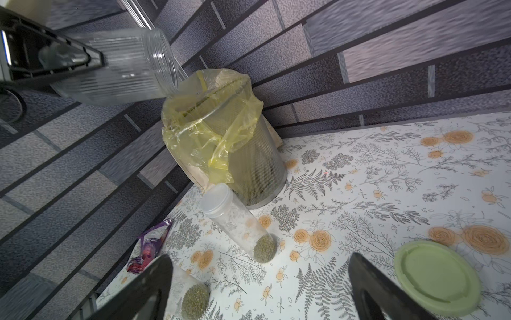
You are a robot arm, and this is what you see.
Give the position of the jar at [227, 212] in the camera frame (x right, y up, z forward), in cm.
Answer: (-4.7, -7.5, 28.2)
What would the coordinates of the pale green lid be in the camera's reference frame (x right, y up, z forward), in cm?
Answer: (23.2, -14.1, 23.0)
